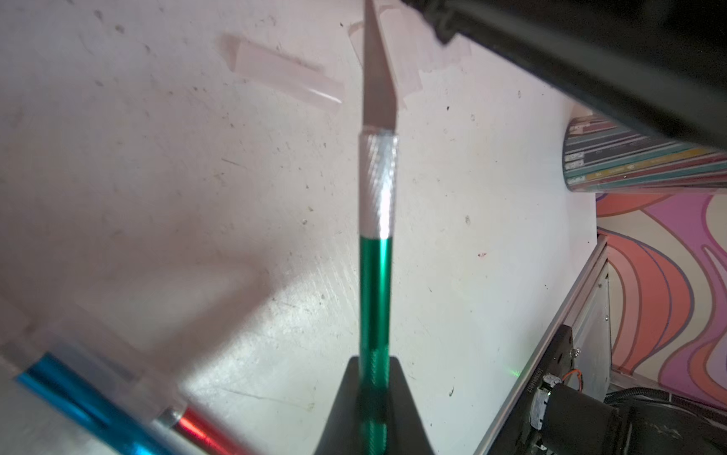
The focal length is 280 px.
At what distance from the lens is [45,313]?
0.081m

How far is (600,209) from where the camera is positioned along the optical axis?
1.462 feet

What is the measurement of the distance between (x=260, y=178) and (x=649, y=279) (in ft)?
1.964

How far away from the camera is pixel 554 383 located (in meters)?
0.295

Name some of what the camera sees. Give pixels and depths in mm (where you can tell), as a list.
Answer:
- blue knife (98, 411): 88 mm
- red knife (212, 433): 110 mm
- green carving knife (374, 294)

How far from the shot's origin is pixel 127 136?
8.7 centimetres

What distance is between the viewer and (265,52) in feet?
0.351

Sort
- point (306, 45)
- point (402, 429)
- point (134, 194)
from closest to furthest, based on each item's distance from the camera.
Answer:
1. point (402, 429)
2. point (134, 194)
3. point (306, 45)

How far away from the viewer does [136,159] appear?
0.291 feet

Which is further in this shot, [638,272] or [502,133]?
[638,272]

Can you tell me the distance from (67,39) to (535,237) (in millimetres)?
331

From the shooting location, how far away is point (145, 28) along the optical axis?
86 millimetres

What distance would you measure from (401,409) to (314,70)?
121 millimetres

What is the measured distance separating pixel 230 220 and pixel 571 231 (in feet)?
1.285

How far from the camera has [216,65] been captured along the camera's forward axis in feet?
0.321

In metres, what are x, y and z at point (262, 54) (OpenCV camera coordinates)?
(-0.039, -0.063, 0.106)

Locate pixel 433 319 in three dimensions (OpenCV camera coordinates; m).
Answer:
(0.048, 0.058, 0.191)

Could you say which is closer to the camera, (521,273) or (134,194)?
(134,194)
